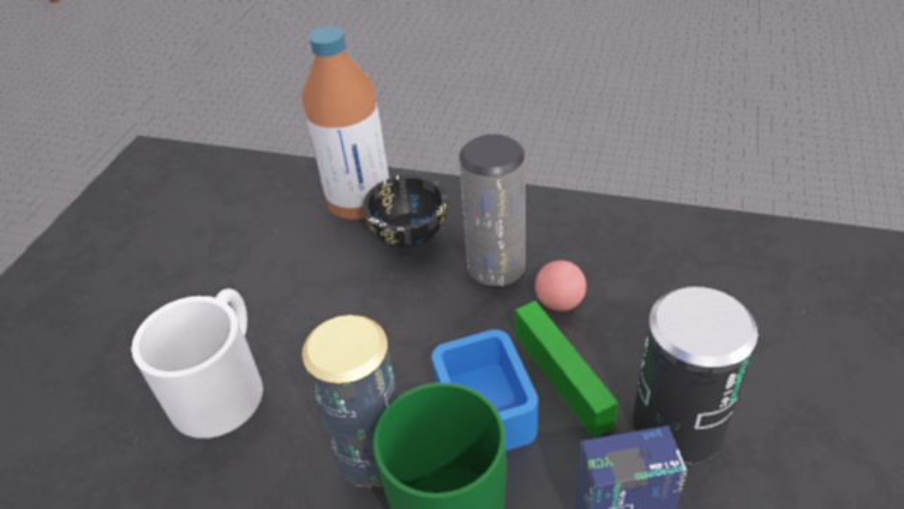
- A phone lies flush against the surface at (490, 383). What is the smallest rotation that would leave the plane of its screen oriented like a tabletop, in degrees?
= 0
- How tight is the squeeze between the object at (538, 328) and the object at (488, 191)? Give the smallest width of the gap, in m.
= 0.05
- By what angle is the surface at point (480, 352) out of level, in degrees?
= 90
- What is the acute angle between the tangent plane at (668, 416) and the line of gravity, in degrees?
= 0
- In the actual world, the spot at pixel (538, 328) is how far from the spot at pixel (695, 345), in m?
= 0.16
